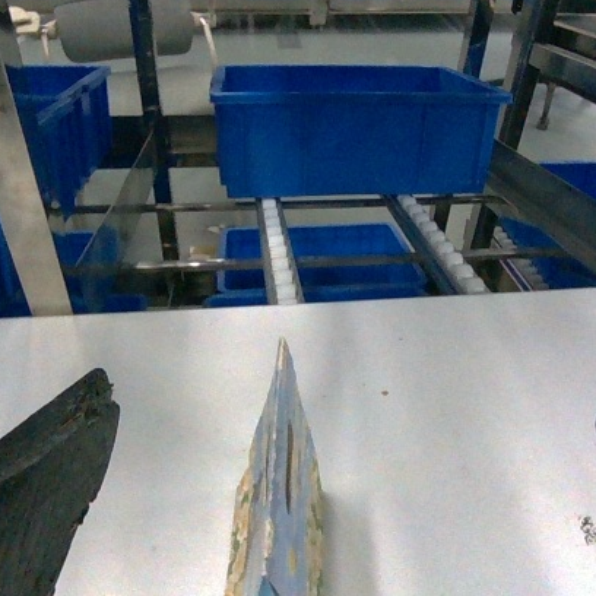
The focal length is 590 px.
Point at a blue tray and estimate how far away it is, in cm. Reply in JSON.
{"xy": [402, 136], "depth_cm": 92.5}
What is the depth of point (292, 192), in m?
0.950
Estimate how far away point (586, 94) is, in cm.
97.0
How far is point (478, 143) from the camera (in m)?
0.947
